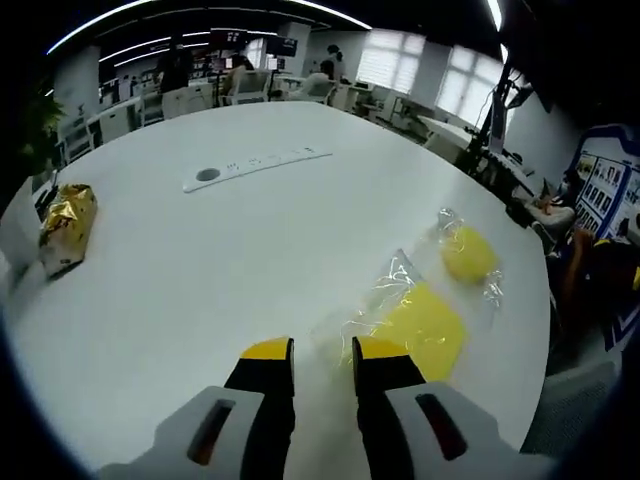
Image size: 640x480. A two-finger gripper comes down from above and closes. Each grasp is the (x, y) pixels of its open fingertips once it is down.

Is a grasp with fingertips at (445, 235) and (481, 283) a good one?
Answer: Yes

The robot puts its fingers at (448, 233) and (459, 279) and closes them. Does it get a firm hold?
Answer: Yes

